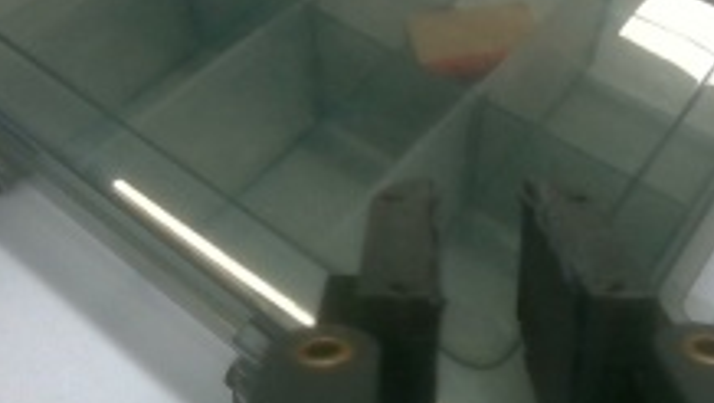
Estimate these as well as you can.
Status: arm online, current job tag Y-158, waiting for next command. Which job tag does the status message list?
Y-158
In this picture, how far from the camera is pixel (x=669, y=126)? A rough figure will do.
14cm.
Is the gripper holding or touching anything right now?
It doesn't appear to be holding anything, as the gap between its fingers looks empty.
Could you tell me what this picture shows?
A dark two-fingered gripper is poised over a clear, glass-like surface with greenish see-through compartments beneath it, and a blurry tan and reddish object sits near the top.
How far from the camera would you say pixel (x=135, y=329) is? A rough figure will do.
17cm.
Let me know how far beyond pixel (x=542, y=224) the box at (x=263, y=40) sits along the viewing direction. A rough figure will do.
8cm.
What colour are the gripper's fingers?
They are dark grey to black.
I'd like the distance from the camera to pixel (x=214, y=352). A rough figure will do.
16cm.
